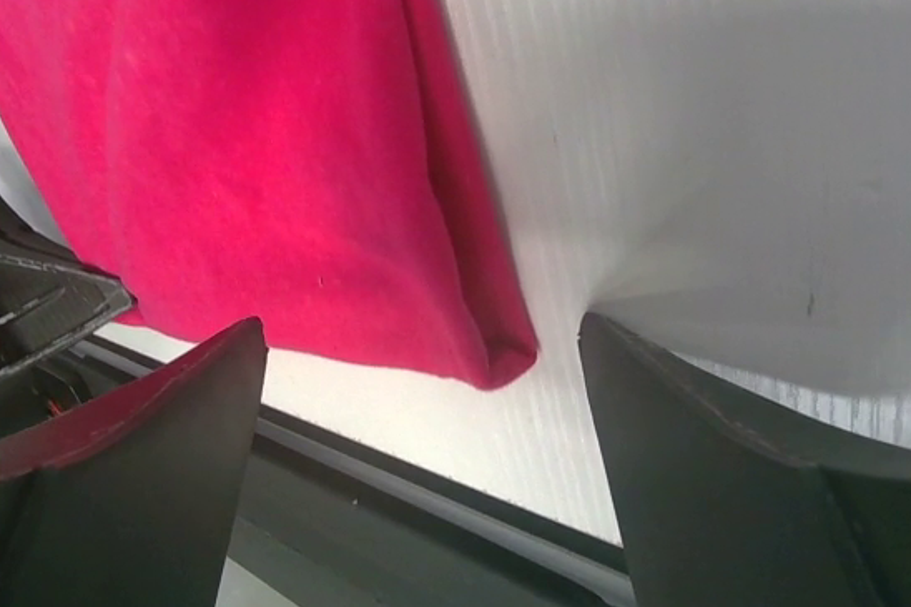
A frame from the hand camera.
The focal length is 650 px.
Q1. Looking at the gripper, is the cloth located at (x=200, y=29) off to its left or its right?
A1. Hmm, left.

Q2. Is the gripper going to be short of the cloth located at (x=200, y=29) even after moving 3.6 centimeters in the direction it points? Answer yes or no.
A2. Yes

